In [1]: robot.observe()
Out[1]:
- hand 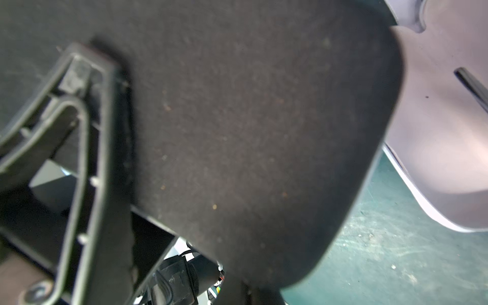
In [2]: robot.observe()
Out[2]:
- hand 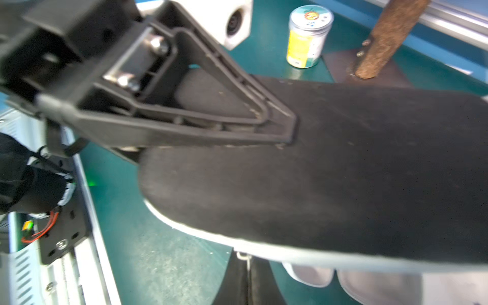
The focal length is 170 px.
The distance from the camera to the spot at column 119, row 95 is 7.1 cm.
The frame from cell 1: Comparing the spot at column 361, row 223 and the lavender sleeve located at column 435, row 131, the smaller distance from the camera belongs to the lavender sleeve located at column 435, row 131.
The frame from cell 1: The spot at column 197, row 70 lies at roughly 4.7 cm from the camera.
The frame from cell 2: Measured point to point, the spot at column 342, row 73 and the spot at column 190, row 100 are 41.6 cm apart.
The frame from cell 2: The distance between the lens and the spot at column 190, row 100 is 8.4 cm.
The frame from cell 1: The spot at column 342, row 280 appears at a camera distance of 21.8 cm.
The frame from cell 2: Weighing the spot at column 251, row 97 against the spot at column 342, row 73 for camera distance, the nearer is the spot at column 251, row 97.
